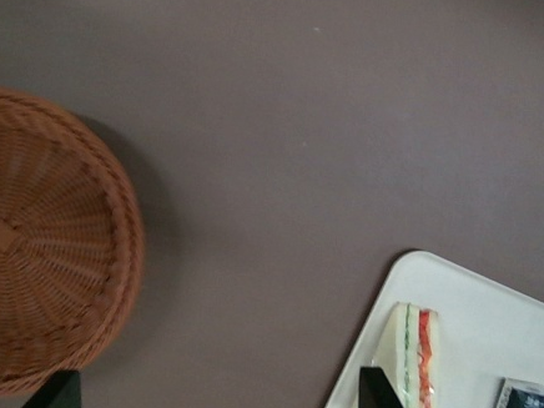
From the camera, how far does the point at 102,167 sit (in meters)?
0.463

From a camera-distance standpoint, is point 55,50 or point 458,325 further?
point 458,325

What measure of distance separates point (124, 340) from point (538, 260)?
467mm

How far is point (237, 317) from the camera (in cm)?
53.3

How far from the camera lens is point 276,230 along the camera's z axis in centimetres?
52.3

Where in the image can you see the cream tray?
(533, 333)

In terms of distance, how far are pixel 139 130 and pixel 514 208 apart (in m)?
0.417

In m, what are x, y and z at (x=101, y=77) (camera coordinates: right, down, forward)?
(-0.175, -0.130, 0.498)

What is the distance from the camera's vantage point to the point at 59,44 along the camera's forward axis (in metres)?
0.492

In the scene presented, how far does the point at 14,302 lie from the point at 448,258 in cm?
46.3

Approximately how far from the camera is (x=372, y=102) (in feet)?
1.675

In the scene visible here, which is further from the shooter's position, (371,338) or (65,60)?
(371,338)

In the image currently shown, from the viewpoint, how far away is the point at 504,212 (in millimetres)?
530

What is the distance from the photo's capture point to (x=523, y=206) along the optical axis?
529 millimetres

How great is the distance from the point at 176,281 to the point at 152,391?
0.125 meters

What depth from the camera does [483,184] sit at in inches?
20.66

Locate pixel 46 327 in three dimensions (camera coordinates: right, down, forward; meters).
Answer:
(-0.232, 0.127, 0.510)

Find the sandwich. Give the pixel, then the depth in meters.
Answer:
(414, 361), 0.496 meters
